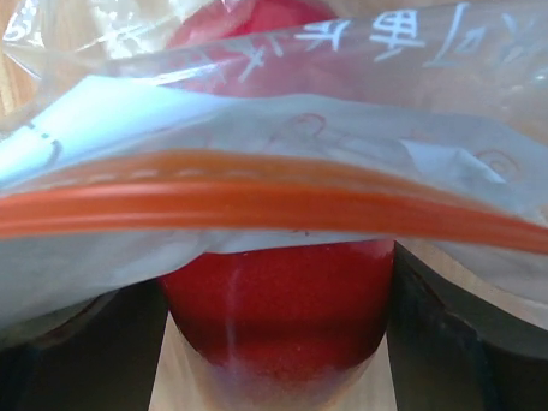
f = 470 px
The scene depth at the red fruit at pixel 277,327 is eleven centimetres.
The scene depth at the spot at 4,368 is six centimetres.
The scene depth at the spot at 458,401 is eight centimetres.
